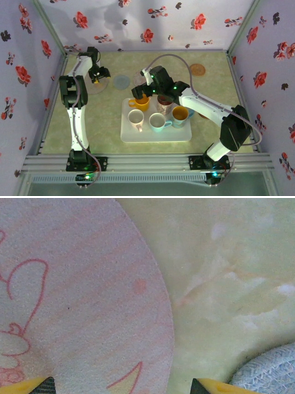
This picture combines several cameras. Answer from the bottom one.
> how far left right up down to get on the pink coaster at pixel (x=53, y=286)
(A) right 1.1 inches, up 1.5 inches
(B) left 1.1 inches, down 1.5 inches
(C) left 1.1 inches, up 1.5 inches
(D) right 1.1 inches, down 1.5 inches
C
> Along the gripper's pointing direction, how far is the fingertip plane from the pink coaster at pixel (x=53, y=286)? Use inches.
0.3 inches.
